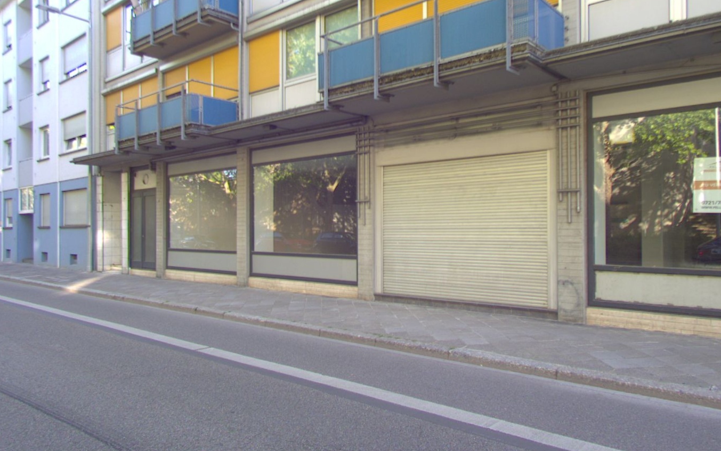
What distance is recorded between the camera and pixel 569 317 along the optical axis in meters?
8.01

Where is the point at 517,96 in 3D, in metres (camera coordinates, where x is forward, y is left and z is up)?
(8.49, -2.49, 1.99)

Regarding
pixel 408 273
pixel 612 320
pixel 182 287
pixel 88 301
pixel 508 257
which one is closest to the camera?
pixel 612 320

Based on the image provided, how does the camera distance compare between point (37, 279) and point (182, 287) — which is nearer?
point (182, 287)

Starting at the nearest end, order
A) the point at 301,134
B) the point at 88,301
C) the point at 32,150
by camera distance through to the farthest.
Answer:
the point at 301,134, the point at 88,301, the point at 32,150

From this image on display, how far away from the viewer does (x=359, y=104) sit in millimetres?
9429

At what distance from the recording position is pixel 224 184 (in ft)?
56.4

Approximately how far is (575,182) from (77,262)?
1811 cm

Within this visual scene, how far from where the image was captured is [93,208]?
18610 millimetres

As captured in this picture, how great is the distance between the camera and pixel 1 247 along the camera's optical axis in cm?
2560

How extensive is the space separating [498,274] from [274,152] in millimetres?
6135

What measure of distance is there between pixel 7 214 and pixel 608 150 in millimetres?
27269

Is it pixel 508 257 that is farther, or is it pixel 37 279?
pixel 37 279

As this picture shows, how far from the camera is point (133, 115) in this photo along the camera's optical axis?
45.7ft

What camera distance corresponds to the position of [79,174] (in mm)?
19489

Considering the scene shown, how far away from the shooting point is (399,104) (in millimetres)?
9546

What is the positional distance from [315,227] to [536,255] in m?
12.8

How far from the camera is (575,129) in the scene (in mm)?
7930

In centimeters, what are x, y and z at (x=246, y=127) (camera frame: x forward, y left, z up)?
(1145, 247, 207)

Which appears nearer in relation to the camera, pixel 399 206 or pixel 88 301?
pixel 399 206

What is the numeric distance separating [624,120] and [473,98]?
235 cm

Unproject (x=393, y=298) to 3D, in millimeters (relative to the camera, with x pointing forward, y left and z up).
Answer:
(10174, -628, -1346)

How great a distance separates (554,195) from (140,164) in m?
12.9
